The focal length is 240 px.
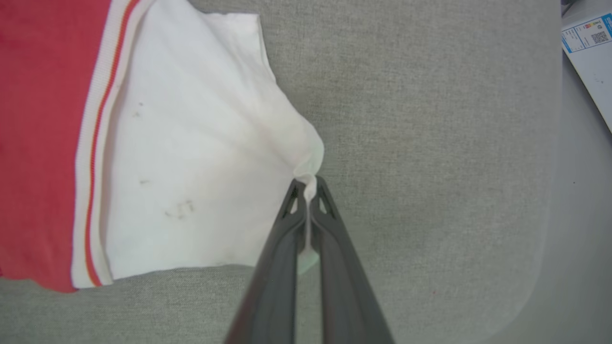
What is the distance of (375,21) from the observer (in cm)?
14.6

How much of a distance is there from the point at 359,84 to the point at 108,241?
17.0 cm

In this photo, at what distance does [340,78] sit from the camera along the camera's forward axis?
14.4cm

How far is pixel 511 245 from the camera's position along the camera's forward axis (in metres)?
0.188

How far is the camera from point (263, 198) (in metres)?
0.132

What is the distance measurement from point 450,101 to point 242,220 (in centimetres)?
16.0

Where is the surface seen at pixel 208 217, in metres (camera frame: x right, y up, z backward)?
(-0.054, -0.026, -0.130)

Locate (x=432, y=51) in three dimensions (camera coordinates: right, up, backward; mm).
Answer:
(87, 81, -156)

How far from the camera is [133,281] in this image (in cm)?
13.0

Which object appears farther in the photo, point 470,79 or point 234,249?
point 470,79

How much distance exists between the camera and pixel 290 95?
0.139 metres

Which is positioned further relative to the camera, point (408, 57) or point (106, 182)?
point (408, 57)

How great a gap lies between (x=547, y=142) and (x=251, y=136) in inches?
9.31

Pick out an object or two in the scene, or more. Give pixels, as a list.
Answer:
- printed sheet (590, 43)

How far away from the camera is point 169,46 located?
0.378 ft

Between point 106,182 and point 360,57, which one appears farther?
point 360,57

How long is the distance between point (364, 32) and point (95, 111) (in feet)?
0.512

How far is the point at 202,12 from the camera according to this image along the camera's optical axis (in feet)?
0.403
